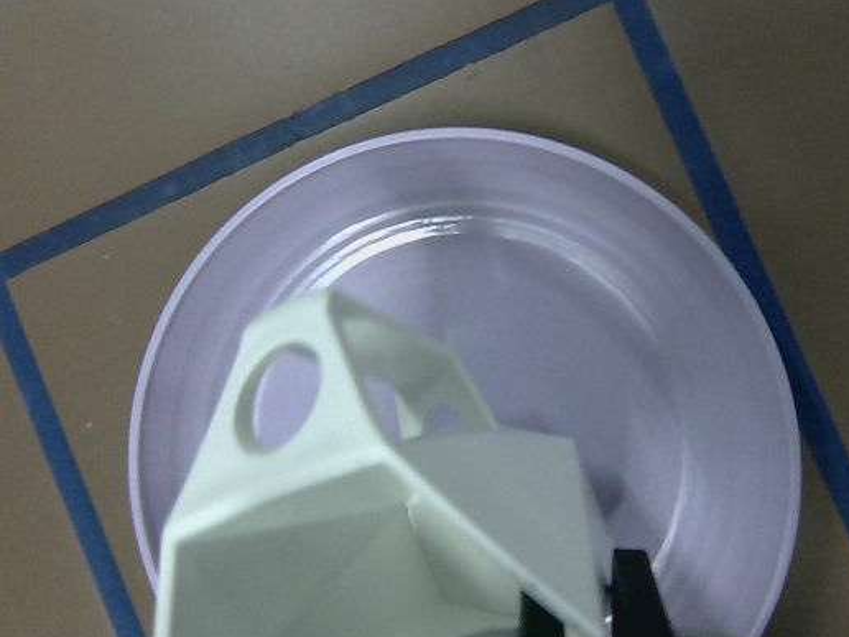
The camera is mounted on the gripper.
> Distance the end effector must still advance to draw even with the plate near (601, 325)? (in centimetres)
8.2
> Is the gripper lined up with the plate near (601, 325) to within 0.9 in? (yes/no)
no
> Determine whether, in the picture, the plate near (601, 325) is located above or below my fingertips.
above
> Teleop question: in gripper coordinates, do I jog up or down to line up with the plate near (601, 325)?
up
